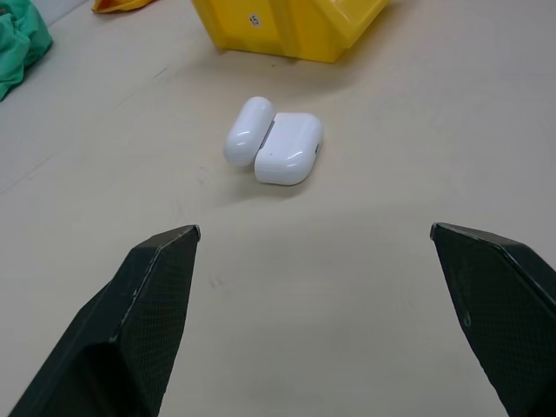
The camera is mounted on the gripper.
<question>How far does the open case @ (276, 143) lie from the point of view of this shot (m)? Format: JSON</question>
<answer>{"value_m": 0.218}</answer>
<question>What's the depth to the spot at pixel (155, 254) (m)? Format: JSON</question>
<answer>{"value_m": 0.071}</answer>
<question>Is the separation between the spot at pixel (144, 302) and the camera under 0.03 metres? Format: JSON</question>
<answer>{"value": false}</answer>
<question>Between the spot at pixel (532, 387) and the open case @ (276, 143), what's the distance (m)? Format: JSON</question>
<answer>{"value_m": 0.179}</answer>
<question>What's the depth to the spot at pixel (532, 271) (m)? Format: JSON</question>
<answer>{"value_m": 0.065}</answer>
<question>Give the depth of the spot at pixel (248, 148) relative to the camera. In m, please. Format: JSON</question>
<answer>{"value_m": 0.214}</answer>
